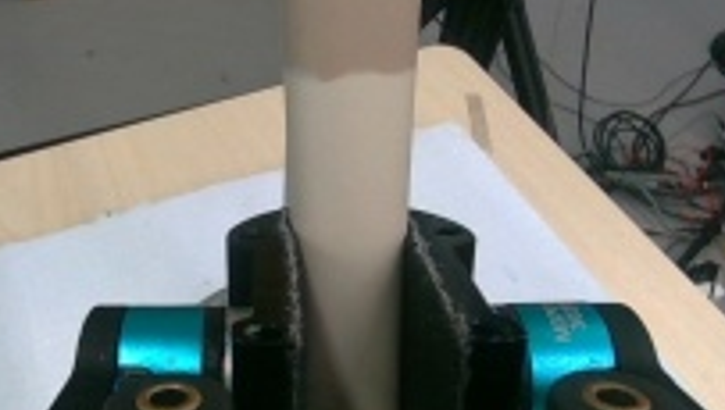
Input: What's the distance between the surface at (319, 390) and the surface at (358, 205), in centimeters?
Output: Approximately 2.4 centimeters.
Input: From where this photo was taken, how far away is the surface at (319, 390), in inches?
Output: Approximately 3.8 inches.
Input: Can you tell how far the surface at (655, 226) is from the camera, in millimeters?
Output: Approximately 1476 millimeters.
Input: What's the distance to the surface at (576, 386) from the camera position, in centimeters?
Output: Approximately 7.2 centimeters.
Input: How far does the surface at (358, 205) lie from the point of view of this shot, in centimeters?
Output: Approximately 9.0 centimeters.
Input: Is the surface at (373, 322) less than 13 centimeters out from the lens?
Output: Yes.
